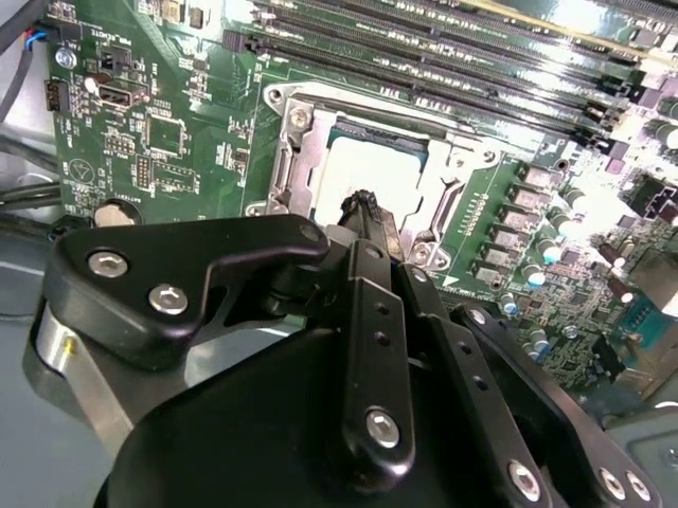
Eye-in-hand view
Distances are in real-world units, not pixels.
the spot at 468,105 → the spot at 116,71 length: 0.144 m
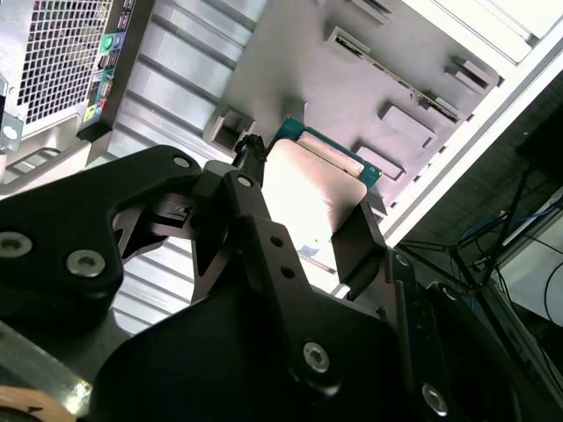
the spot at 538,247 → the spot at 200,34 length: 1.378 m
